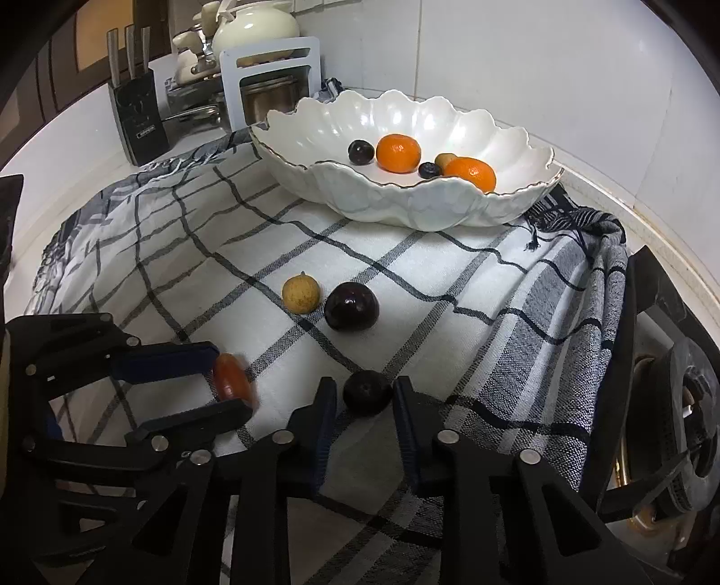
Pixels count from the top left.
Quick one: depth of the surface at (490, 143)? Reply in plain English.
Relative to the camera, the surface at (490, 143) sits at a depth of 261 millimeters.
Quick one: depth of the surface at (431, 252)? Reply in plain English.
Relative to the camera, the surface at (431, 252) sits at a depth of 192 millimeters.
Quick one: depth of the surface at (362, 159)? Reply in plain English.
Relative to the camera, the surface at (362, 159) sits at a depth of 252 millimeters.
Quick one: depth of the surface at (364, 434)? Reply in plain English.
Relative to the camera, the surface at (364, 434) sits at a depth of 118 millimeters.
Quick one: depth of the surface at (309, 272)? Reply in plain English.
Relative to the camera, the surface at (309, 272) sits at a depth of 179 millimeters.
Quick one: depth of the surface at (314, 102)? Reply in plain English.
Relative to the camera, the surface at (314, 102) sits at a depth of 262 millimeters.
